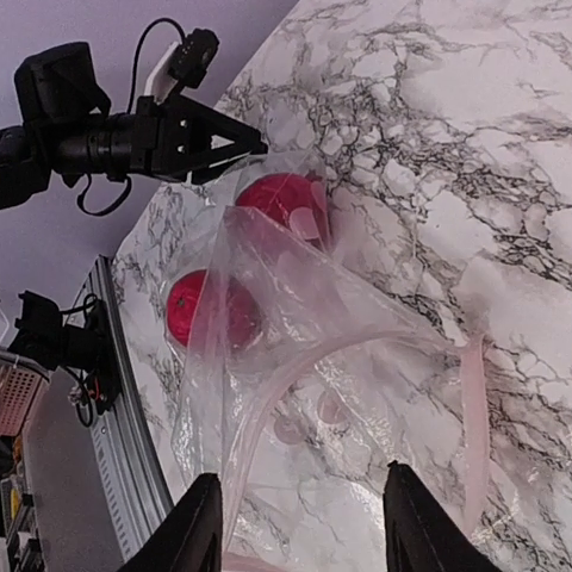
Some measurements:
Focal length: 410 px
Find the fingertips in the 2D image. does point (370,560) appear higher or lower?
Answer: lower
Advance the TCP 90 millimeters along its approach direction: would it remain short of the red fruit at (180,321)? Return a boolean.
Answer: true
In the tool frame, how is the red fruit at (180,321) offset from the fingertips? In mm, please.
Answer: left by 91, down by 81, forward by 215
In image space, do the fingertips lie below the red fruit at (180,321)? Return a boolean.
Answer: true
